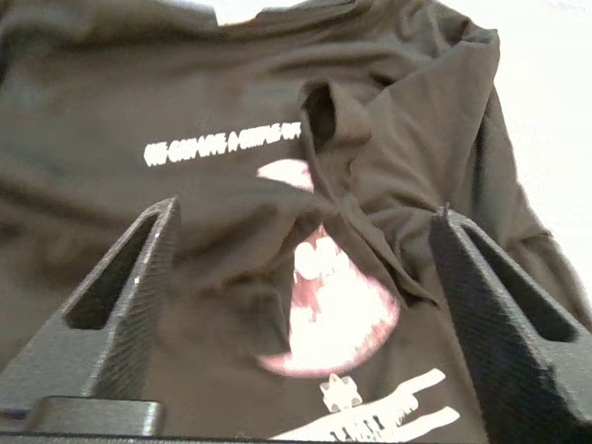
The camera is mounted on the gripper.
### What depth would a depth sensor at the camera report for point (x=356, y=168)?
Depth: 283mm.

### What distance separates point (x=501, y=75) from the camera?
It's about 363mm away.

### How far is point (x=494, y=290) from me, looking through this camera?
91mm from the camera.

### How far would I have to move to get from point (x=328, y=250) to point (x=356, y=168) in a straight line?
About 63mm, straight-line.

